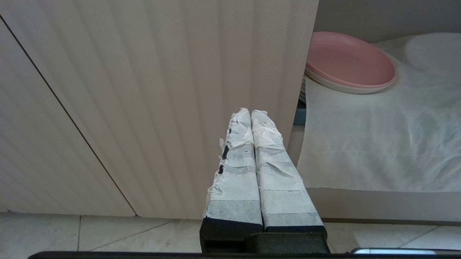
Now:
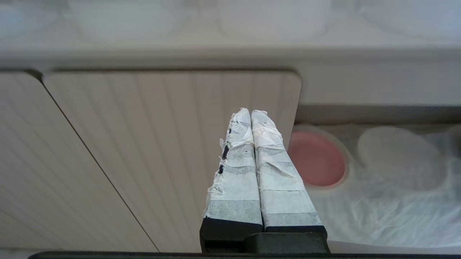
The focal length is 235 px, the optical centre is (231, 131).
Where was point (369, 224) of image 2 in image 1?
[429, 152]
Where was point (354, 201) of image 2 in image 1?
[412, 112]
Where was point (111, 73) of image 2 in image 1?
out of view
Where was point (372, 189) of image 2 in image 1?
[438, 96]
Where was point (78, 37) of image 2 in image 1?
out of view
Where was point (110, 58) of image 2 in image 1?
out of view
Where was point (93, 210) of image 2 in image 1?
[37, 134]
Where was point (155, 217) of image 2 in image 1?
[124, 144]
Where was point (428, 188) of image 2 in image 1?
out of view
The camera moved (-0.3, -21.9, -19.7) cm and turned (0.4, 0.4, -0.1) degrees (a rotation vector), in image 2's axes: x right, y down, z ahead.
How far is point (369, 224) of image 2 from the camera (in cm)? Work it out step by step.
Same point in image 1: (429, 152)
Lens distortion: small
Corrected for the turn = (429, 152) rotated by (-0.4, -0.4, 0.1) degrees = (426, 154)
Disparity in y = 154 - 224 = -70 px
Pixels from centre = 154 - 131 = 23 px
Depth = (focal length * move down - pixels from centre * move ahead) / disparity = (235 * (-21.9) - 23 * (-19.7)) / (-70) = (-5146.5 - (-453.1)) / (-70) = -4693.4 / (-70) = 67.0 cm
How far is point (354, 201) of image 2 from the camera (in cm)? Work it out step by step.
Same point in image 1: (412, 112)
Lens distortion: small
Corrected for the turn = (412, 112) rotated by (-0.4, -0.4, 0.1) degrees = (409, 114)
Disparity in y = 114 - 201 = -87 px
Pixels from centre = 114 - 131 = -17 px
Depth = (focal length * move down - pixels from centre * move ahead) / disparity = (235 * (-21.9) - (-17) * (-19.7)) / (-87) = (-5146.5 - 334.9) / (-87) = -5481.4 / (-87) = 63.0 cm
